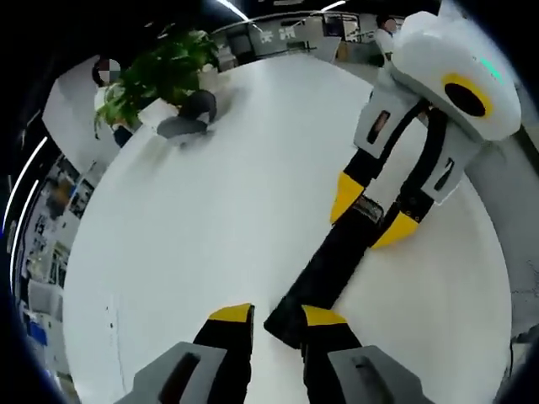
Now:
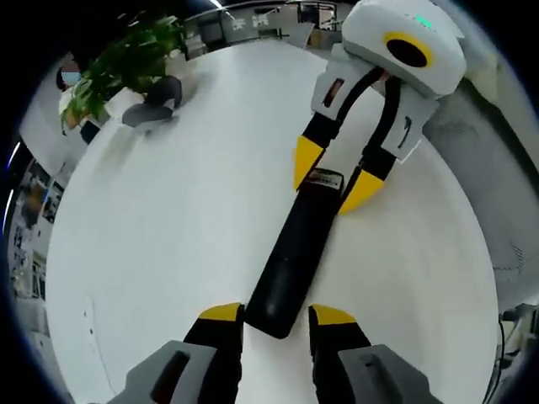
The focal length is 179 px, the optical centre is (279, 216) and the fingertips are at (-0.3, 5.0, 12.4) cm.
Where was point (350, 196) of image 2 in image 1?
[385, 235]
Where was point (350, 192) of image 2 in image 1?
[386, 231]
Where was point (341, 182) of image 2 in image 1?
[379, 216]
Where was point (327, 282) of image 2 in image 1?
[350, 305]
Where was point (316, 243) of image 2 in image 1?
[346, 271]
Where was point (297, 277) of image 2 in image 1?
[320, 297]
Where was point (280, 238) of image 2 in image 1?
[309, 264]
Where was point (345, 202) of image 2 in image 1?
[380, 240]
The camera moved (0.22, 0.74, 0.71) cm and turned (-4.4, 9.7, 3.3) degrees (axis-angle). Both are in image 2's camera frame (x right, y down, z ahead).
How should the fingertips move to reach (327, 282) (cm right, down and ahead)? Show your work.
Match in image 1: (350, 305)
Lens distortion: too large to triangulate
Depth by eye: about 13.4 cm
Right of the camera: about 3.9 cm
Down from the camera: about 5.3 cm
From the fingertips = (right, down, depth) - fingertips = (3.9, 5.3, 13.4) - (-0.3, 5.0, 12.4) = (4.2, 0.3, 1.0) cm
Between the fingers? maybe
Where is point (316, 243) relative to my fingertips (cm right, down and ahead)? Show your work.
Match in image 1: (346, 271)
Lens distortion: small
Corrected for the turn = (346, 271) rotated by (4.4, -9.7, -3.3) degrees = (315, 251)
Shift in y = 251 - 243 = 8 px, too small to triangulate
Depth by eye: about 13.7 cm
Right of the camera = (x - centre x) * depth / focal length = (316 - 279) * 13.7 / 179 = 2.8 cm
Down from the camera = (y - centre y) * depth / focal length = (243 - 216) * 13.7 / 179 = 2.1 cm
From the fingertips = (right, down, depth) - fingertips = (2.8, 2.1, 13.7) - (-0.3, 5.0, 12.4) = (3.1, -2.9, 1.3) cm
Between the fingers? no
